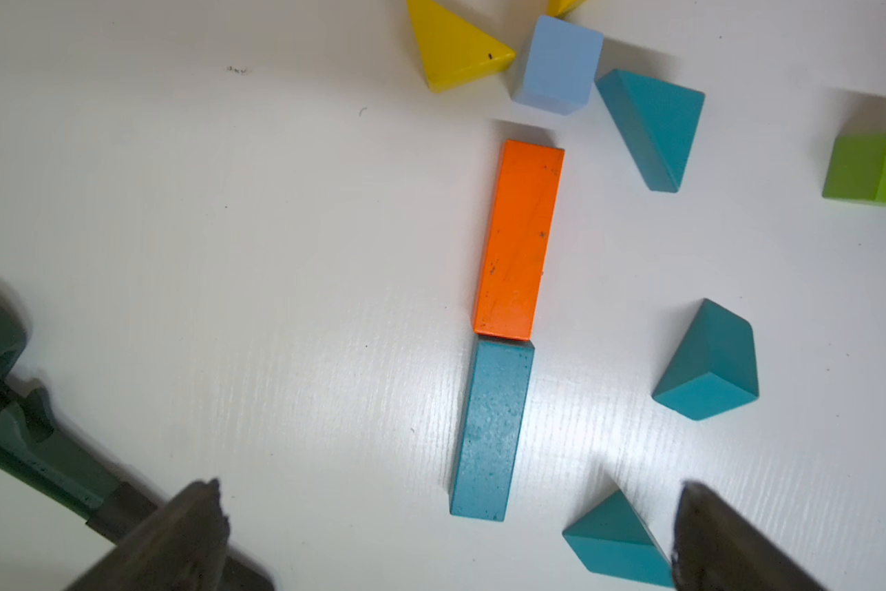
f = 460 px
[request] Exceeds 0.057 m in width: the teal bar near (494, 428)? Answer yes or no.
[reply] no
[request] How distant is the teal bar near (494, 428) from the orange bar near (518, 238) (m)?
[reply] 0.091
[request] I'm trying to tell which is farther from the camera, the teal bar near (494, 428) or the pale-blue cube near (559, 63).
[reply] teal bar
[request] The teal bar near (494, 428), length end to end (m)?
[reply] 0.091
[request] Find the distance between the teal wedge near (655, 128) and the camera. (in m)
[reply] 0.202
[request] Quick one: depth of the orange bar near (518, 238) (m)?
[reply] 0.222
